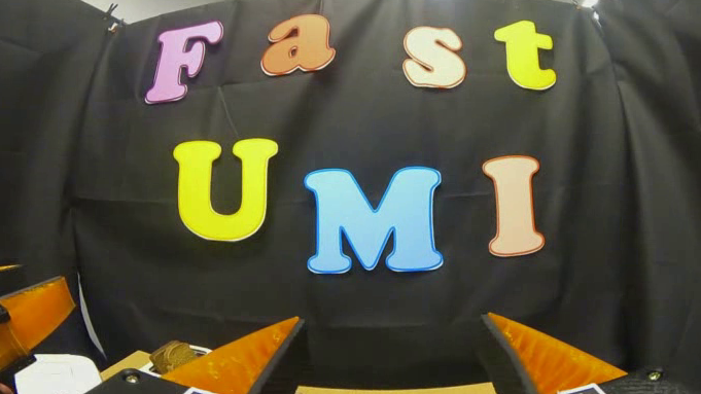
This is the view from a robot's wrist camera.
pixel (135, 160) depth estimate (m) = 0.869
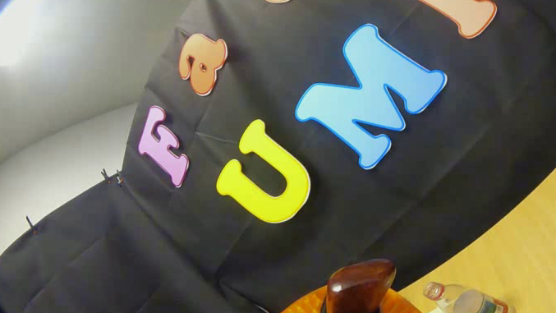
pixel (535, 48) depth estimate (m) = 0.367
